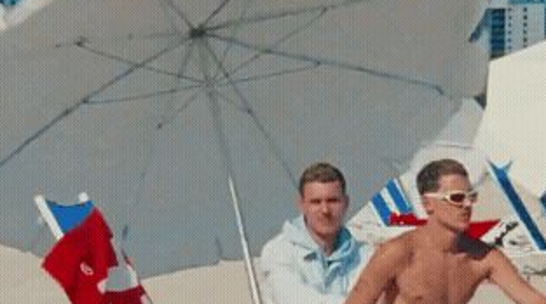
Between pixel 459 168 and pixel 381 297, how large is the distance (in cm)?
64

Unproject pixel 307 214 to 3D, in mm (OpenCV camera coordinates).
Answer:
(128, 226, 6190)

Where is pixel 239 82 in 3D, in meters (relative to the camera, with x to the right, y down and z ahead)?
(-0.14, -0.30, 7.37)

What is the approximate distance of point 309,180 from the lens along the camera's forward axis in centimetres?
616

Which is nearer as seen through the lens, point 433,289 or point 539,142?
point 433,289

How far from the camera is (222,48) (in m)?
7.16

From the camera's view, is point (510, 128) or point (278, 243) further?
point (510, 128)

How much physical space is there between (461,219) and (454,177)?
149mm

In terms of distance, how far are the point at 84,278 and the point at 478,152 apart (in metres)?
7.32

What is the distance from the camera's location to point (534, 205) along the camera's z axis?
24.9 m

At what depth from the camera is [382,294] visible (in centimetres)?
602

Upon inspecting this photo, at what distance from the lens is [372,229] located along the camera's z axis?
16.0 m

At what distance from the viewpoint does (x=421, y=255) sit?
19.4ft

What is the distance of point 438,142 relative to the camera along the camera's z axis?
24.5ft

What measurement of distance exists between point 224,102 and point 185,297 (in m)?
4.62

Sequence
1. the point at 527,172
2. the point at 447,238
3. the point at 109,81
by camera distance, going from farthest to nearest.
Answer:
the point at 527,172, the point at 109,81, the point at 447,238

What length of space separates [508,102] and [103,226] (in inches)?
303

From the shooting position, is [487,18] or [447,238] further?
[487,18]

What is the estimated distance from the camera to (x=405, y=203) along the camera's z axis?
16989 mm

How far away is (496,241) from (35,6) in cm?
859

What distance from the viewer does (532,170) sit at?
43.4 feet

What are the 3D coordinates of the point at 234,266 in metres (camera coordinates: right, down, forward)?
(-0.32, 0.94, 14.00)

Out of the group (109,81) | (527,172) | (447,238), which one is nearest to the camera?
(447,238)
